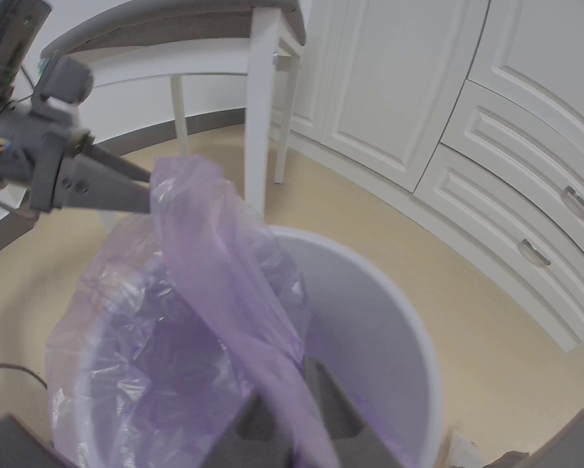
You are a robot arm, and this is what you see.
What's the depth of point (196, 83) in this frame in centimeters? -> 85.2
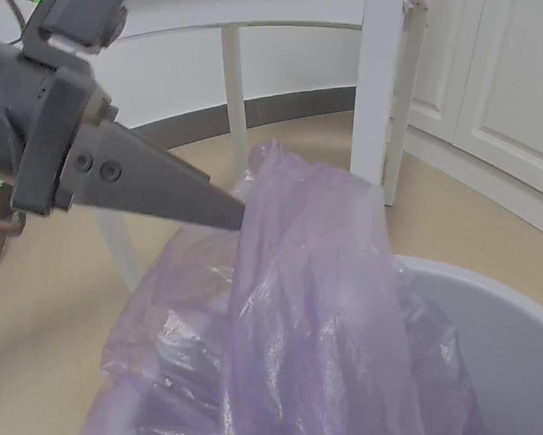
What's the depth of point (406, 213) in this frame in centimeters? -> 65.0
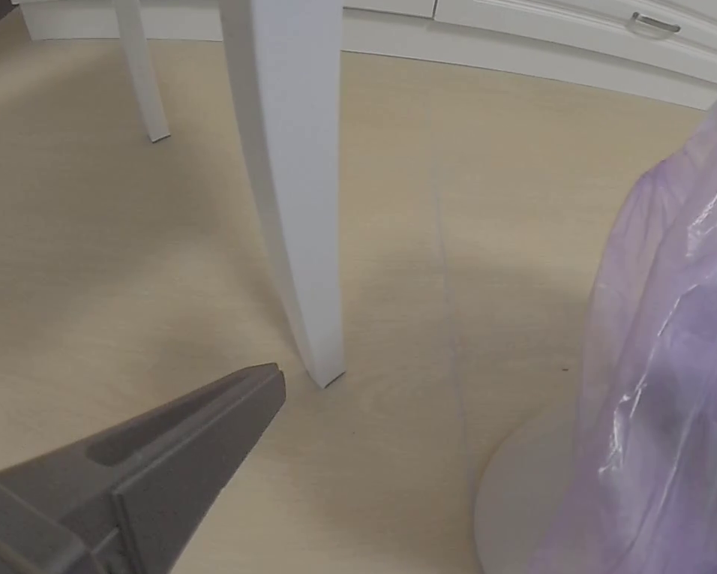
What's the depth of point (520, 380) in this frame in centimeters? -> 34.1
